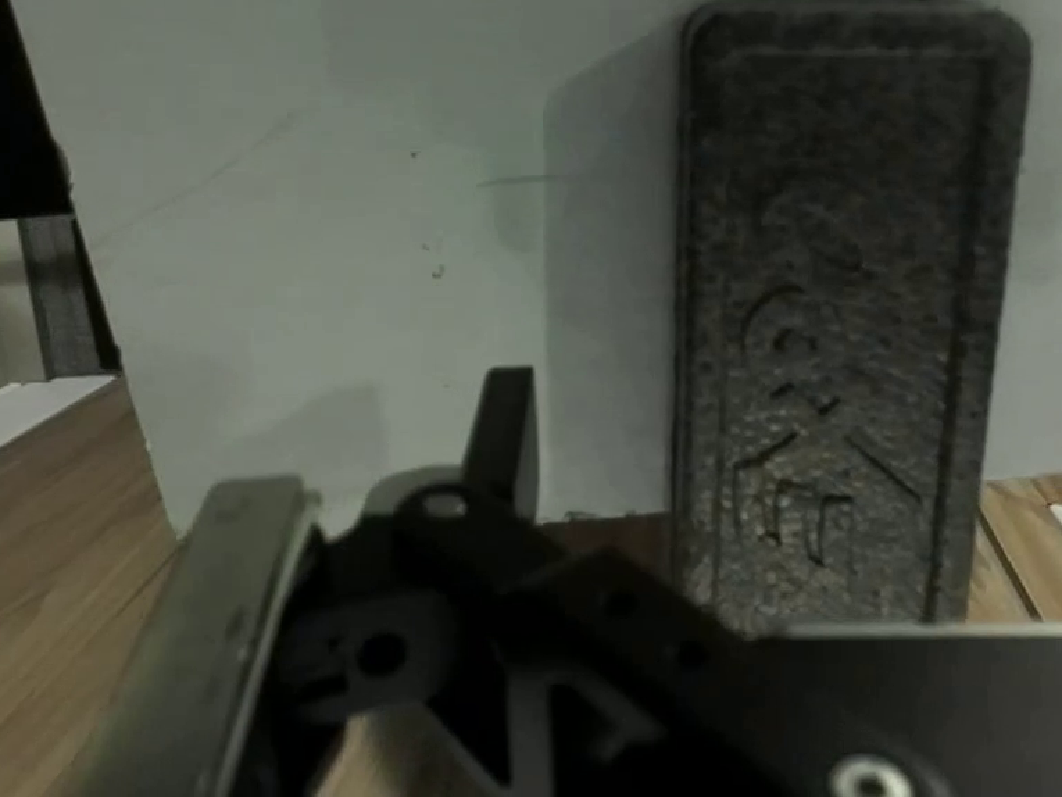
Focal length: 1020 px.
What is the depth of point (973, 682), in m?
0.090
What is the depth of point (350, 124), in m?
0.188
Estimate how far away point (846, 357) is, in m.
0.175
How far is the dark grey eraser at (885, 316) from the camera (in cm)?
17.3
